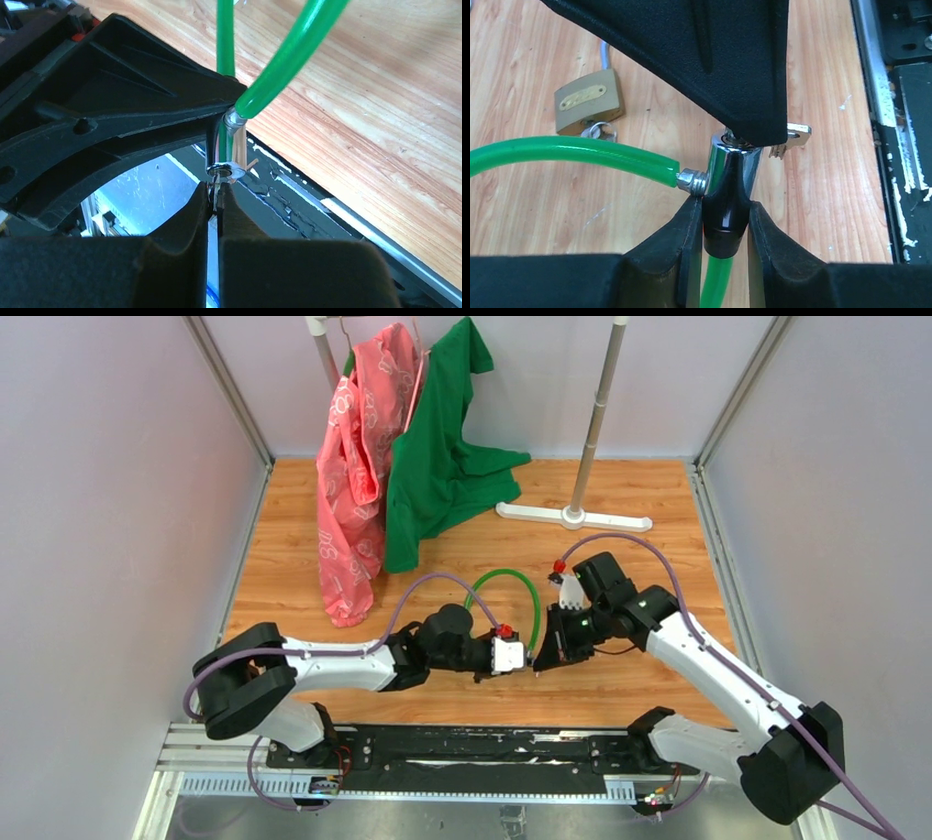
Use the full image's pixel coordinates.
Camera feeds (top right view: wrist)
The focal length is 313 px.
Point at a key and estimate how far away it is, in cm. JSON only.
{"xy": [793, 133], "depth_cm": 11.8}
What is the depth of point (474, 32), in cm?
39.2
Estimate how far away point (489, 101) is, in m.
0.346
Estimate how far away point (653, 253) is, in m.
0.081
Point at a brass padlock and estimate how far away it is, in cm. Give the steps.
Pixel: (589, 101)
Edge pixels: (554, 100), (618, 78)
Size in the image = √((618 - 554)² + (100 - 78)²) = 68 px
Physical size ≈ 6.7 cm
Depth = focal length × physical size / size in the image = 313 × 6.7 / 68 = 30.8 cm
